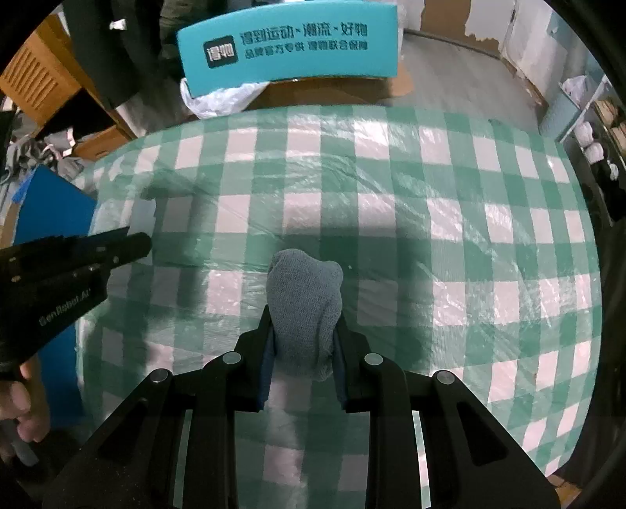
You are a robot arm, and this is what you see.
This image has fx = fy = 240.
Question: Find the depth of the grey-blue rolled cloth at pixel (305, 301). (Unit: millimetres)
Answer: 102

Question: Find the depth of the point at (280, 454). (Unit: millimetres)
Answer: 135

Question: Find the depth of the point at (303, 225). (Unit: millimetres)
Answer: 188

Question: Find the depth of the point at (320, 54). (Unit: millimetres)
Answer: 267

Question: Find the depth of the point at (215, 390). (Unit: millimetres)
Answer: 60

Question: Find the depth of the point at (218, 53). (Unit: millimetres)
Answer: 259

